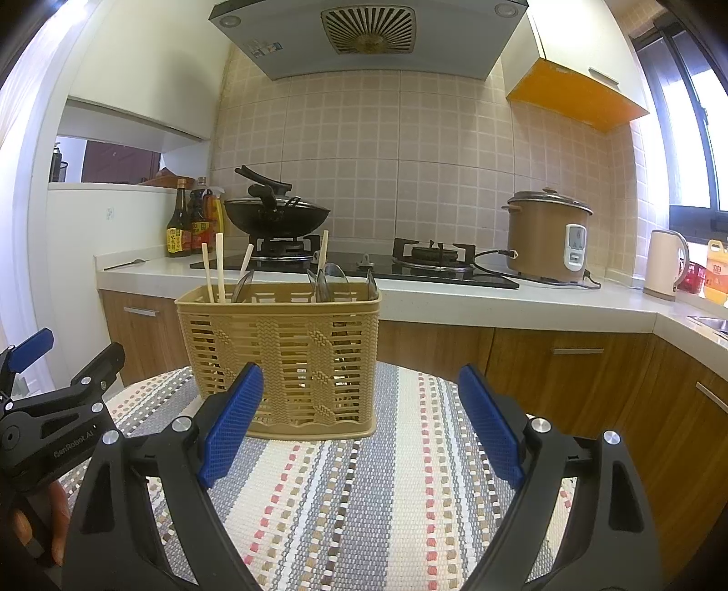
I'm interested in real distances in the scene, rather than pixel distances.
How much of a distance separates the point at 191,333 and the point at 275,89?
1156 mm

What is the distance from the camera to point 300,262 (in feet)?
2.157

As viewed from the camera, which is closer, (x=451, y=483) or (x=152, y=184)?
(x=451, y=483)

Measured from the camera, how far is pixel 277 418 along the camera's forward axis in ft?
0.802

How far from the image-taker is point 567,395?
45.3 cm

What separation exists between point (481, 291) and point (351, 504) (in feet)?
1.300

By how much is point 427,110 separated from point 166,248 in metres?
1.092

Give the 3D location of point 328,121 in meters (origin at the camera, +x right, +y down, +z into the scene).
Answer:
(-0.132, -0.671, 0.922)

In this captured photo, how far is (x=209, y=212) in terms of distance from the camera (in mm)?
948

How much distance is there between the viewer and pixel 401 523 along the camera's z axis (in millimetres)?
160

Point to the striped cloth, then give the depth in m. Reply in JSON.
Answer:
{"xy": [364, 508], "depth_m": 0.175}

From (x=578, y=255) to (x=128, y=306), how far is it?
1.181m

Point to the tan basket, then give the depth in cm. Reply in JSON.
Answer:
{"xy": [280, 358], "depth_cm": 22.7}

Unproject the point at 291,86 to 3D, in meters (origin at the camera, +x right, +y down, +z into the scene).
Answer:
(-0.295, -0.869, 0.895)

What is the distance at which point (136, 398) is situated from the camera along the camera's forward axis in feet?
0.875

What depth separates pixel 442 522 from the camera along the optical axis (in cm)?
15.6

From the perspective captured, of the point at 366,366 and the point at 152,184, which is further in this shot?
the point at 152,184

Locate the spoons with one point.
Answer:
(329, 282)

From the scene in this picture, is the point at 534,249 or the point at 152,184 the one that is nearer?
the point at 534,249

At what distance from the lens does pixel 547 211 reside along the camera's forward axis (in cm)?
59.7
